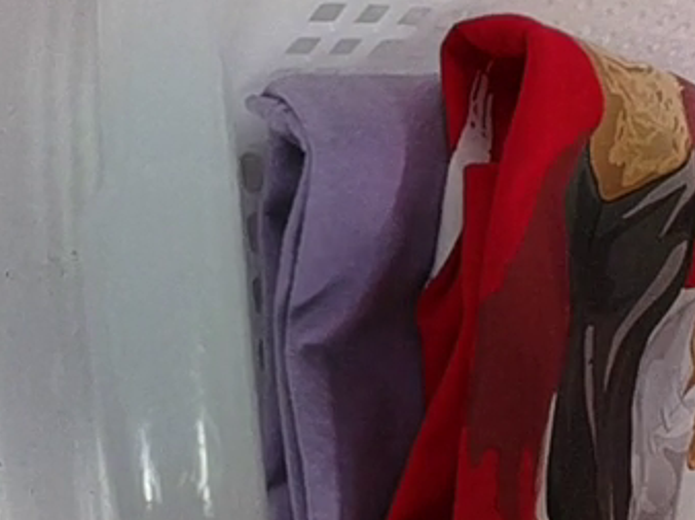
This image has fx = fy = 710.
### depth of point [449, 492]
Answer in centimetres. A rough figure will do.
Around 13 cm

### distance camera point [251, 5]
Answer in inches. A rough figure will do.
Around 5 in

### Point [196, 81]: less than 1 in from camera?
No

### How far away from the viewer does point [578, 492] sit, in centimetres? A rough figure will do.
Around 15 cm

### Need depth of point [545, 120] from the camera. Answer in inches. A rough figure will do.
Around 5 in

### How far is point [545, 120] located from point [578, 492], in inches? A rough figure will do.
Around 3 in

